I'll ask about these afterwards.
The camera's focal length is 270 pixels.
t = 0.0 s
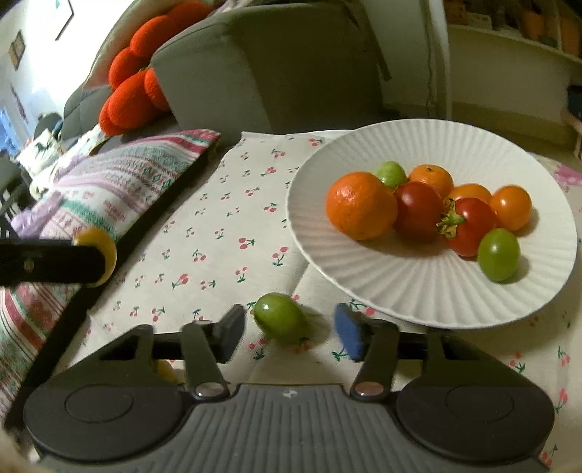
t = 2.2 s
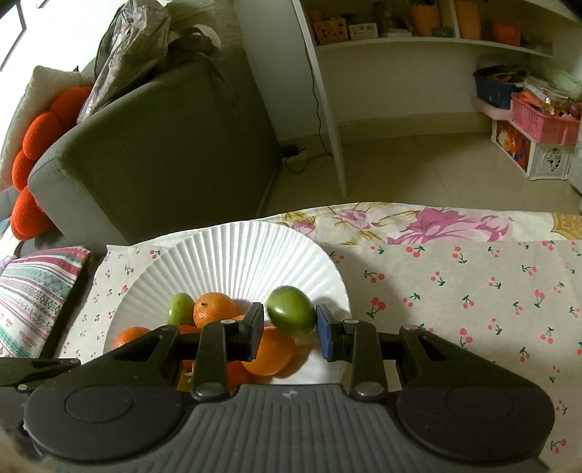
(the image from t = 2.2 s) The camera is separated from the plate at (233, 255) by 23.9cm.
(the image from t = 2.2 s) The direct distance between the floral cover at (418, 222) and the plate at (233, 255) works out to 18.0cm.
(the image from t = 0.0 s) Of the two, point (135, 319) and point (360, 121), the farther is point (360, 121).
